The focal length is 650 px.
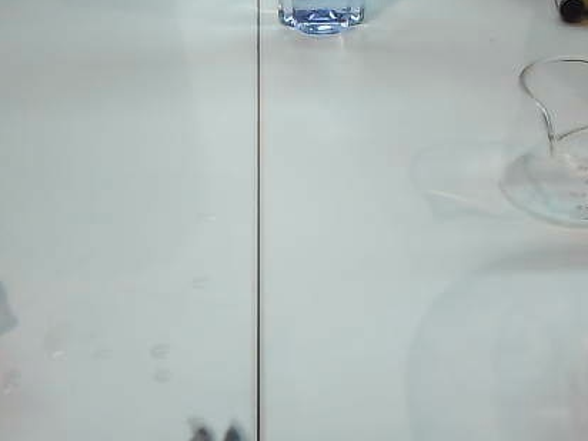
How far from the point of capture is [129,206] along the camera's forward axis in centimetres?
31.0

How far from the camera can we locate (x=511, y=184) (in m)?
0.316

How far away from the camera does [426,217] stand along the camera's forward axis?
0.299 m

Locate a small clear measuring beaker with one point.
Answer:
(587, 139)

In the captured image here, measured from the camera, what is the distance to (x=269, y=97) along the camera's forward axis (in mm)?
382

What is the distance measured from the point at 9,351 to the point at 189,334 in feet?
0.222

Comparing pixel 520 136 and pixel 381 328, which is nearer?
pixel 381 328

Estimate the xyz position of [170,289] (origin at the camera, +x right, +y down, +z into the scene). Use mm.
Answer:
(-51, 28, 269)

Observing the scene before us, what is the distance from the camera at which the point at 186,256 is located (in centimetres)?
28.4

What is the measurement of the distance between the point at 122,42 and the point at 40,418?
290 millimetres

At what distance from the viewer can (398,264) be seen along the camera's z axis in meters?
0.277

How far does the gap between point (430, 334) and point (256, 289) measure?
71 millimetres

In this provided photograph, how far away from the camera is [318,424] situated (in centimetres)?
22.3

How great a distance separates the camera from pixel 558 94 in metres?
0.375

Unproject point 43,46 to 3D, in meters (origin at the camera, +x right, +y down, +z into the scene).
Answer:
(-0.172, -0.120, 0.439)

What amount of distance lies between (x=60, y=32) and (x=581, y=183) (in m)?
0.355

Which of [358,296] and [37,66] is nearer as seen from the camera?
[358,296]

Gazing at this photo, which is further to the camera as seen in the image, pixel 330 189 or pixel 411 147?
pixel 411 147
